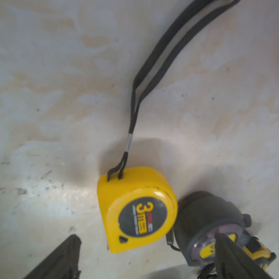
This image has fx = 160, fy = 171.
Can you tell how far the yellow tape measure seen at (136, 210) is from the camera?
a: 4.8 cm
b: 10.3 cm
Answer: b
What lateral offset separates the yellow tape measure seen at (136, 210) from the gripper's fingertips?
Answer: 0.9 cm left
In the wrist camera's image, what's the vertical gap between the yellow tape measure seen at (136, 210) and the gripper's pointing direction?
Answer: 0.8 cm up
